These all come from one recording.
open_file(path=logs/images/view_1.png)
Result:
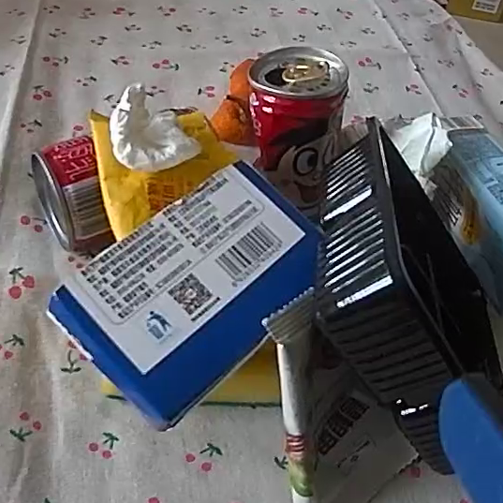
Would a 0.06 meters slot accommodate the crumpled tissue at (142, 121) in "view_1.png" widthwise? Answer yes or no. Yes.
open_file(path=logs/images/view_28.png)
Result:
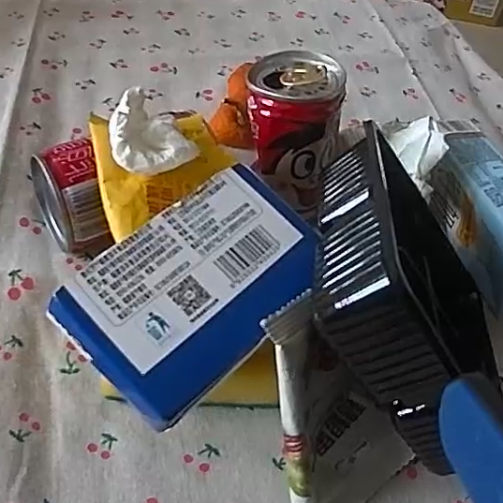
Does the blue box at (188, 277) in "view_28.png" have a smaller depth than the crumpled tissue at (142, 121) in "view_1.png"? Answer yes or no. Yes.
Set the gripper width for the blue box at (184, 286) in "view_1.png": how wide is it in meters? 0.056 meters.
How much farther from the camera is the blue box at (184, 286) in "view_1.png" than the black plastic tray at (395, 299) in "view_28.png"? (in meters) 0.038 meters.
